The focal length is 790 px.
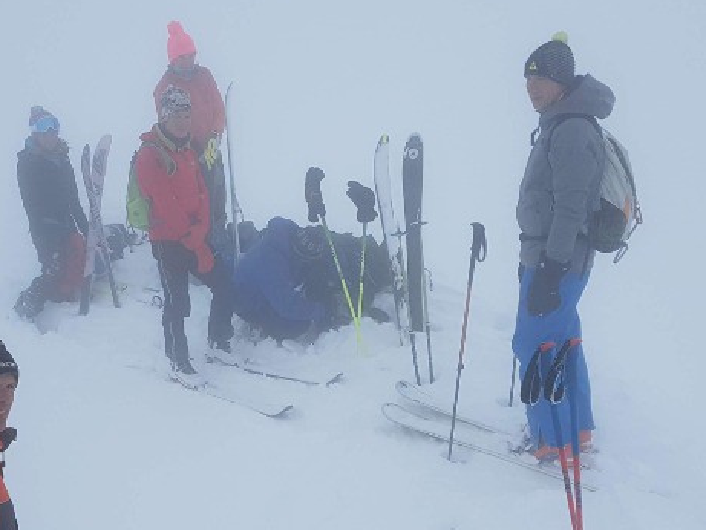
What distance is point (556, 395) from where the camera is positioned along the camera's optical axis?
11.6 feet

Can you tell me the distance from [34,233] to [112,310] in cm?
98

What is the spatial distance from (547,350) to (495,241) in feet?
46.2

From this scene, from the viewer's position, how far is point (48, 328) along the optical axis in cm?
669

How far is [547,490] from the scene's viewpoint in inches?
167

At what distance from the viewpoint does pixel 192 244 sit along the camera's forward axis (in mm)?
5748

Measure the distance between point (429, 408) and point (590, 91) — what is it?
7.31 ft

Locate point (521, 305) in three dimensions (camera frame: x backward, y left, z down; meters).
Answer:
(-4.40, -0.90, 0.22)

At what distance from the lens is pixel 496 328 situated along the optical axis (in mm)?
6723

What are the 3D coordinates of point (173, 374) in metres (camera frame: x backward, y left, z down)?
(-5.88, 1.37, 0.84)

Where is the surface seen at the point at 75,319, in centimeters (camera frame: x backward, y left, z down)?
(-684, 249, 48)

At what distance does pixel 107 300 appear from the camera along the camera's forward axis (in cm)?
719

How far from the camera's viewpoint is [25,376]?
19.4 ft

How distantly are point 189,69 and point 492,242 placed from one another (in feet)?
37.3

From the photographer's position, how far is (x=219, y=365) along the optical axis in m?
6.16

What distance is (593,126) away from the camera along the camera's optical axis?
13.0ft

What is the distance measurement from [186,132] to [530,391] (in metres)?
3.13
